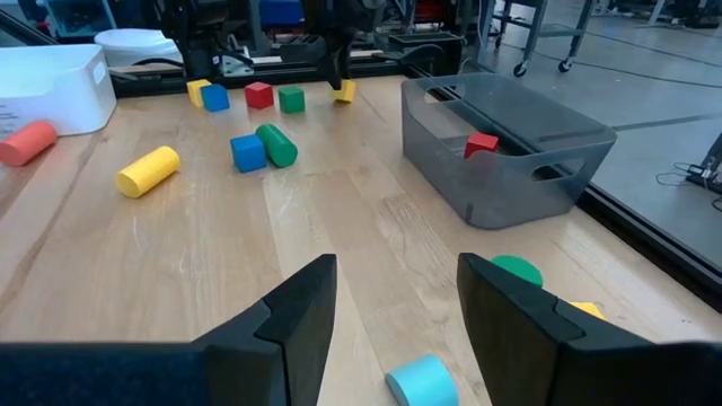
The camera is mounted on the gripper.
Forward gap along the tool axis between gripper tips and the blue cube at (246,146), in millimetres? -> 299
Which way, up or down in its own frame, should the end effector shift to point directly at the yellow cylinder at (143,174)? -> down
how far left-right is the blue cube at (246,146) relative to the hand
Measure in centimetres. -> left by 13.8
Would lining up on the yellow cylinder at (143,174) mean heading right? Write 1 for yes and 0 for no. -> 0
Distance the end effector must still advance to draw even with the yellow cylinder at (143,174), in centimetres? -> 25.2
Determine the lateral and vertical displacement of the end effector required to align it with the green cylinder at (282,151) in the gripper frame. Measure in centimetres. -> left by 10.0, down by 3.2
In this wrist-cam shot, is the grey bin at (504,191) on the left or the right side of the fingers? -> right
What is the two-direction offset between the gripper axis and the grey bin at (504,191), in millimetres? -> right by 110, down by 41
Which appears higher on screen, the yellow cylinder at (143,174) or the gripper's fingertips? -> the yellow cylinder at (143,174)
